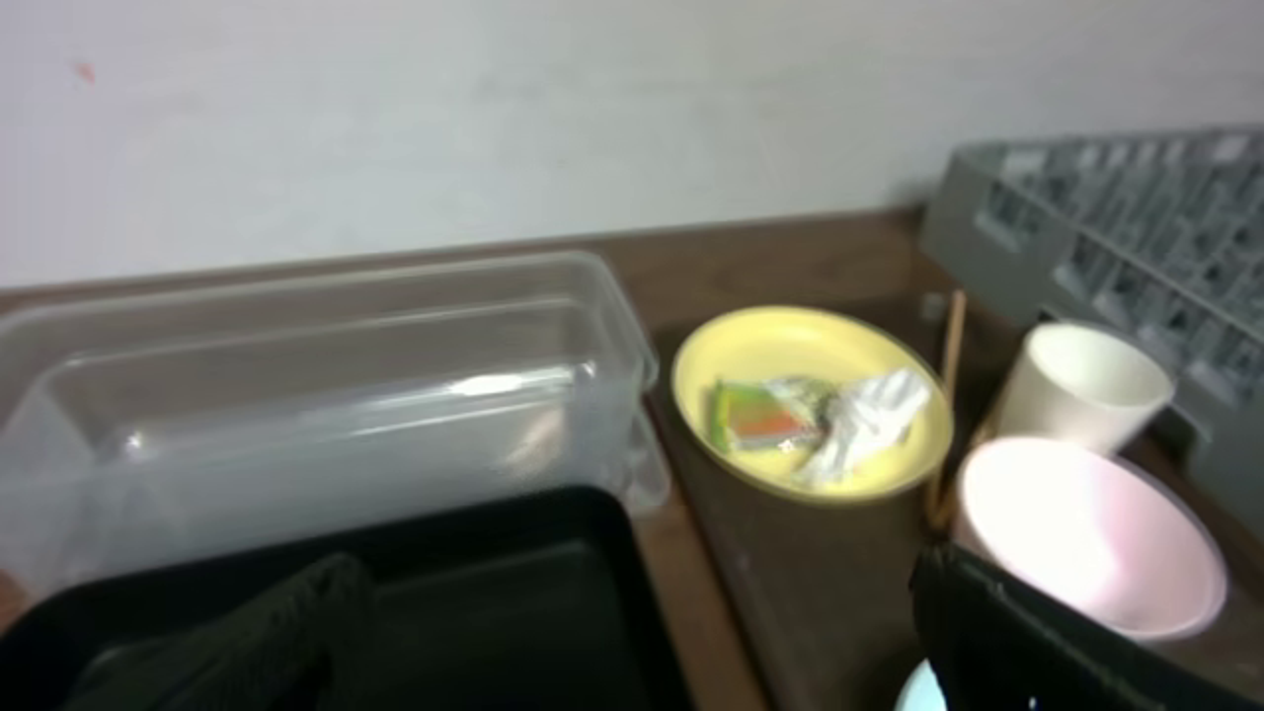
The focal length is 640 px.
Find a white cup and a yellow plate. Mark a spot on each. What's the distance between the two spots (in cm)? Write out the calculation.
White cup: at (1108, 378), depth ≈ 38.7 cm
Yellow plate: at (771, 342), depth ≈ 50.2 cm
Offset across the image ≈ 18.5 cm
Depth offset = 50.2 − 38.7 = 11.5 cm
Straight-line distance = √(offset across the image² + depth offset²) = √(18.5² + 11.5²) = 21.8 cm
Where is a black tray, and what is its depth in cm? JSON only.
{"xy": [520, 623], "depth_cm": 32.0}
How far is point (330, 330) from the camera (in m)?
0.398
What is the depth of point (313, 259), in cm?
57.6
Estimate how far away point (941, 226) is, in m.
0.620
